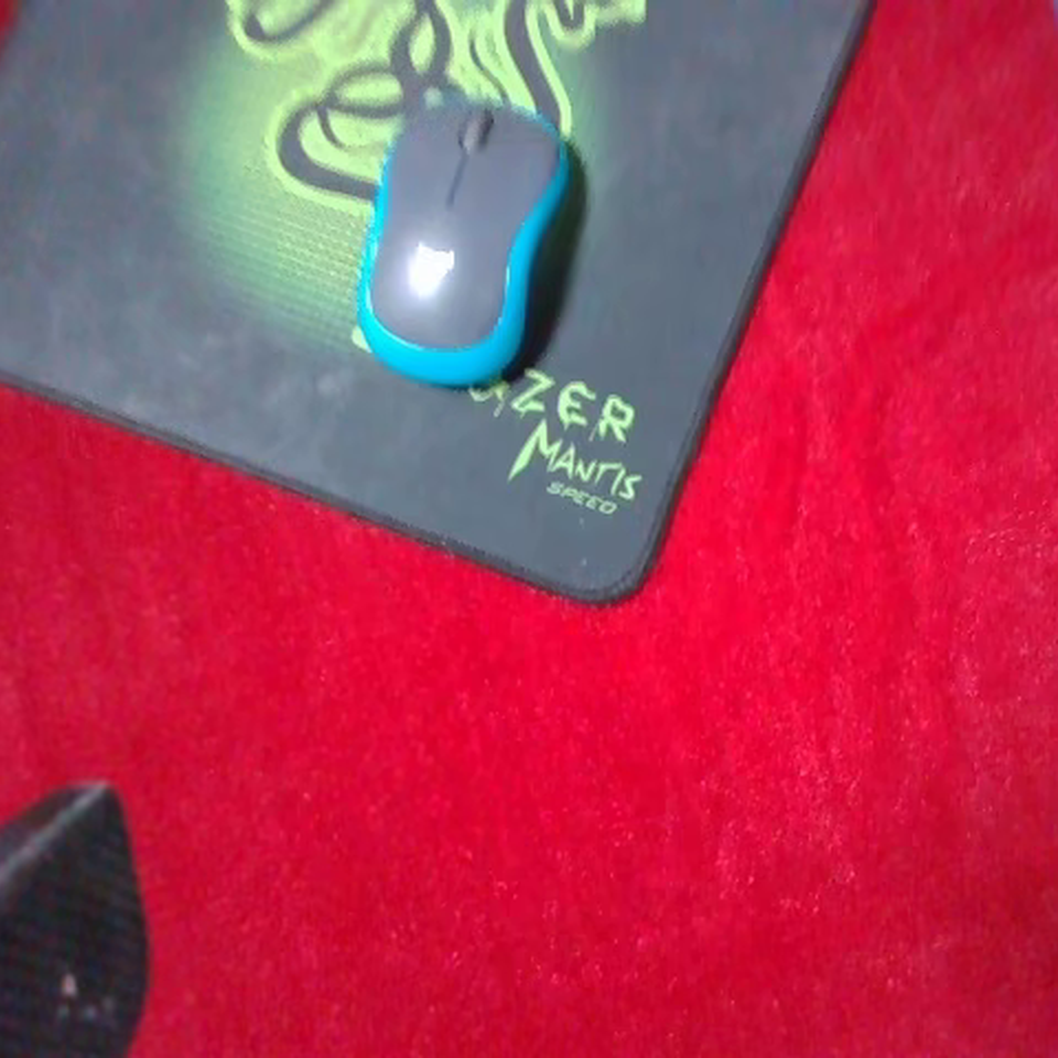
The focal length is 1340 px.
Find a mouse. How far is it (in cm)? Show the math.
Position in the image: (470, 192)
Edge pixels: (418, 380), (495, 107)
Apparent size = √((495 - 418)² + (380 - 107)²) = 284 px
Physical size ≈ 9.4 cm
Depth = focal length · physical size / apparent size = 1340 · 9.4 / 284 = 44.4 cm
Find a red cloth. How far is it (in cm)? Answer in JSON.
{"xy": [902, 776], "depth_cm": 43.0}
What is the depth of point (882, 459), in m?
0.446
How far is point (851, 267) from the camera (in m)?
0.457
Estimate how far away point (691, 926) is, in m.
0.424
